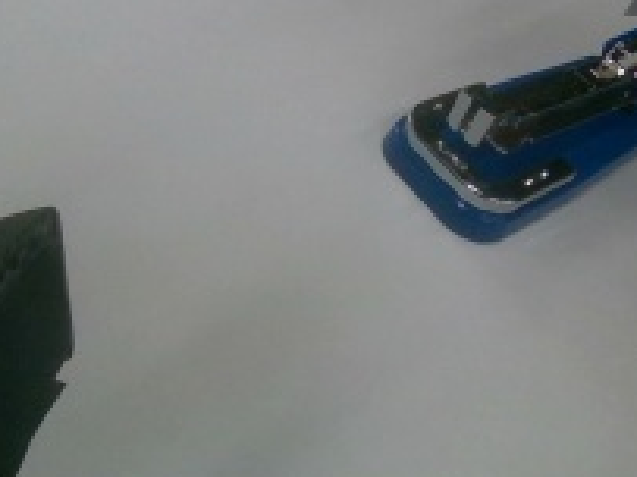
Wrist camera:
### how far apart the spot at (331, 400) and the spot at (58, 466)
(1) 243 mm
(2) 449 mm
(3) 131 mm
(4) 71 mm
4

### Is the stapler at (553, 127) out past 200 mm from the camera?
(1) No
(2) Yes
2

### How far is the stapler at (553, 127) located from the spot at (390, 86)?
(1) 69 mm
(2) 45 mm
1

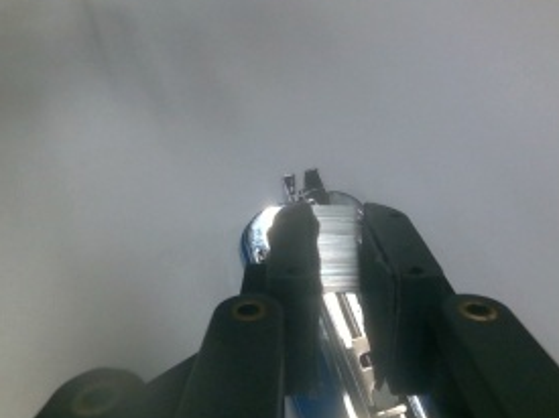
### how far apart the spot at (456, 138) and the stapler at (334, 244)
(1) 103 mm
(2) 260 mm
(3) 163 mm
3

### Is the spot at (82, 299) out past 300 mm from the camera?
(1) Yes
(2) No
2

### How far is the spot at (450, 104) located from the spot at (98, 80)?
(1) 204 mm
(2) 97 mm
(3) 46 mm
1

